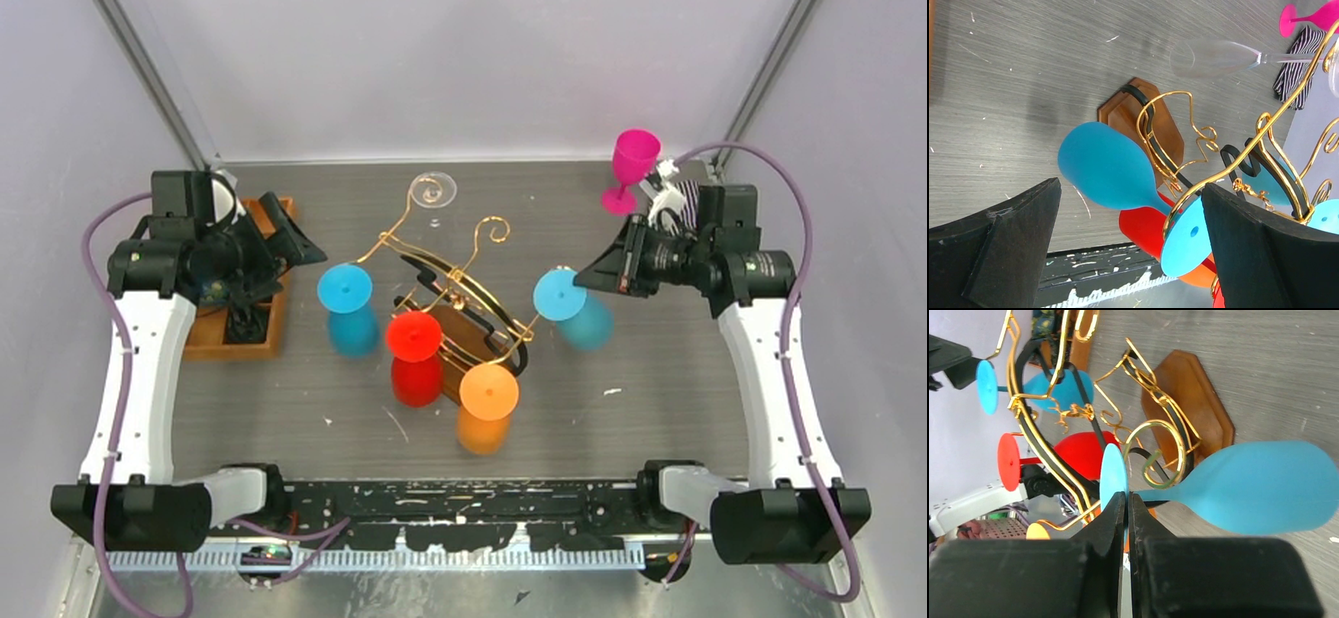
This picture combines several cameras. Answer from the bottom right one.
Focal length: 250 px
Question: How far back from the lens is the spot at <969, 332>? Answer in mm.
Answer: 676 mm

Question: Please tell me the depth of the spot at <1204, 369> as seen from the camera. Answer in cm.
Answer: 41.3 cm

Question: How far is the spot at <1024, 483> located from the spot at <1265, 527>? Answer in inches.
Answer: 21.6 in

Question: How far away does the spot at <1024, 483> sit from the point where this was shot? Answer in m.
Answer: 0.597 m

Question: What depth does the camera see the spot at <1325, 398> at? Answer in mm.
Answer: 303 mm

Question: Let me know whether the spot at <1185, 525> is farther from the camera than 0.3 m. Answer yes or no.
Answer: Yes

